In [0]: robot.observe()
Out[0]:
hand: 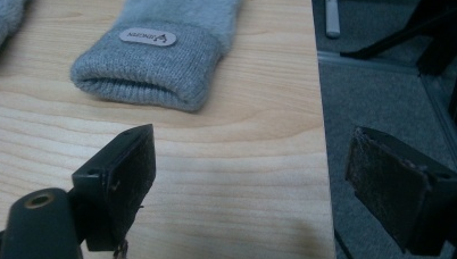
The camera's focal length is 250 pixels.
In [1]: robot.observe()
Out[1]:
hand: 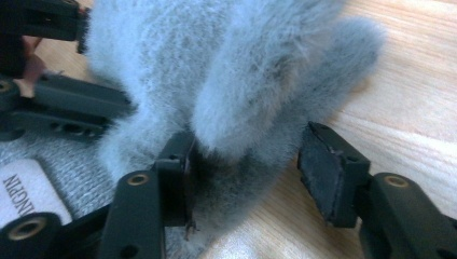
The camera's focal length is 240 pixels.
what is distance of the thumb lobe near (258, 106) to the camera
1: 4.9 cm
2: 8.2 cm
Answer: 2
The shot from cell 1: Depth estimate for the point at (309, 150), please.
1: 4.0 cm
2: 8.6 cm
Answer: 2
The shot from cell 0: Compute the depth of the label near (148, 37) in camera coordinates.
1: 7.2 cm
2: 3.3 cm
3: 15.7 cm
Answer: 3
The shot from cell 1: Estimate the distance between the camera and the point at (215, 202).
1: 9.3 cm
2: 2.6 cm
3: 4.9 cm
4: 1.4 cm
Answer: 1
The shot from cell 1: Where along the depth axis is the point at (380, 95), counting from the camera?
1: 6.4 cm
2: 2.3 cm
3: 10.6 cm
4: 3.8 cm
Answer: 3
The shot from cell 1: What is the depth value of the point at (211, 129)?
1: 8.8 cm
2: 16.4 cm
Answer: 1
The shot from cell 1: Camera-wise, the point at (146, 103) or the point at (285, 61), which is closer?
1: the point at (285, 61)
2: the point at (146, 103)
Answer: 1
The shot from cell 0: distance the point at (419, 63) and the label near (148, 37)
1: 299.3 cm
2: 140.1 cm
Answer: 2
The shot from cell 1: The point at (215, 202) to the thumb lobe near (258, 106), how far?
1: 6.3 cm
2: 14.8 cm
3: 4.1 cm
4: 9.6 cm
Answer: 3
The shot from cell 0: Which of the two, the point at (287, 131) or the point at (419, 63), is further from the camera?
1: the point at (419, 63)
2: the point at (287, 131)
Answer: 1
